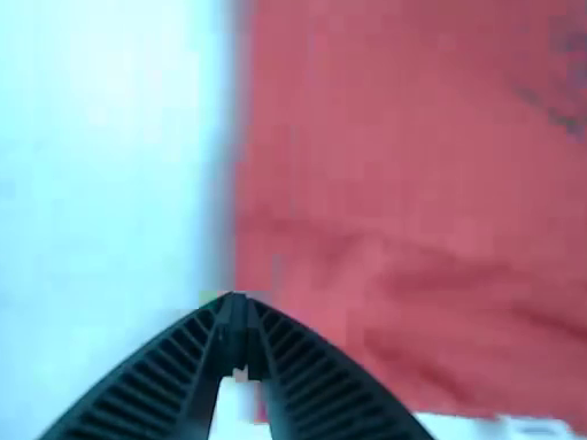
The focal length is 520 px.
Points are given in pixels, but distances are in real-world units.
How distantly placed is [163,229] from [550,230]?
106mm

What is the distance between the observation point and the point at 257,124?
0.142 meters

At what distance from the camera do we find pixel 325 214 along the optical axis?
144mm

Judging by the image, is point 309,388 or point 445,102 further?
point 445,102

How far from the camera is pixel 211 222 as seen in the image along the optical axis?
0.145 m

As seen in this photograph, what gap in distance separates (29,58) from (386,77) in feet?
0.319

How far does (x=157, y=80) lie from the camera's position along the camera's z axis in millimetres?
141

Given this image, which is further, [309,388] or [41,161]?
[41,161]

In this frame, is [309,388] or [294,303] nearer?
[309,388]

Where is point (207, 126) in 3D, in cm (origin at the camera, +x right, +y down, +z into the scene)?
(-2.4, -2.5, 14.2)

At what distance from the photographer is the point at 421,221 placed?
0.472ft

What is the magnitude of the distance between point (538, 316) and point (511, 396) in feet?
0.079

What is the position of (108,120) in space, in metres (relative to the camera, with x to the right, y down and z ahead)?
(-0.051, -0.028, 0.143)

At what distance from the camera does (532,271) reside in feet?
0.475

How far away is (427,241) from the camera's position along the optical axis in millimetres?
144

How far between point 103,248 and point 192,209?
28 mm

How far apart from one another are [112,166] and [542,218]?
0.390 feet

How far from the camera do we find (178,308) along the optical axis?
0.148 m

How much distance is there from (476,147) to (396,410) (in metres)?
0.080

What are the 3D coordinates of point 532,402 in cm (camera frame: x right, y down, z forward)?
(6.7, 5.2, 14.8)

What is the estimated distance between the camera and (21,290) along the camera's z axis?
150 millimetres
